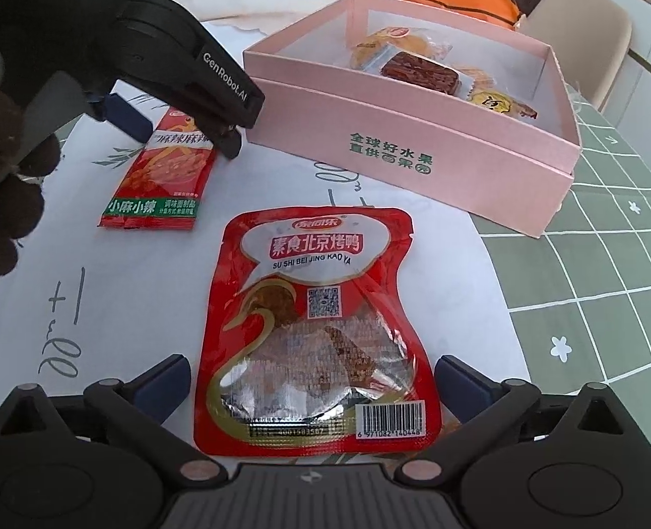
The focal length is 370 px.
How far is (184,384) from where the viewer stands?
0.12 meters

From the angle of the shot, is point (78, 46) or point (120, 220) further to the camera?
point (120, 220)

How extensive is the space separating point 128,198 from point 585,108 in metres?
0.46

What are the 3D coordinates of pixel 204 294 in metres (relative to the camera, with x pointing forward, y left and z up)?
(0.173, 0.058, -0.015)

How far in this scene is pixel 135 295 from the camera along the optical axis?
6.74 inches

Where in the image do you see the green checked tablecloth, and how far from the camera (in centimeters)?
[608,284], 18.4 centimeters

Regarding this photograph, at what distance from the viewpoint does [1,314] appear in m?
0.16

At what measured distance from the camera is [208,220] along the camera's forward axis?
0.20 m

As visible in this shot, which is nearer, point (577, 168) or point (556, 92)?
point (556, 92)

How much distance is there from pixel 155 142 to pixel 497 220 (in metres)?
0.23

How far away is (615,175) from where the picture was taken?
25.2 centimetres

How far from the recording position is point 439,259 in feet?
0.62

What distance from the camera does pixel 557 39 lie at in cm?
84.5

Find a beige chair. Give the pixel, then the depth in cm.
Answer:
(582, 37), 76.3 cm

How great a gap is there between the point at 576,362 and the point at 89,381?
236mm

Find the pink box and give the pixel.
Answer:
[432,153]

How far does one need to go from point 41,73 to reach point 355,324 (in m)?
0.14

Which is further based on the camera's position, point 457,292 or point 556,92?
point 556,92

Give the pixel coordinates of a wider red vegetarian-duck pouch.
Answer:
(320, 329)

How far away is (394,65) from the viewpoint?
228mm

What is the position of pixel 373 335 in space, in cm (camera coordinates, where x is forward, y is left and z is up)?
(12.7, -1.7, -2.4)
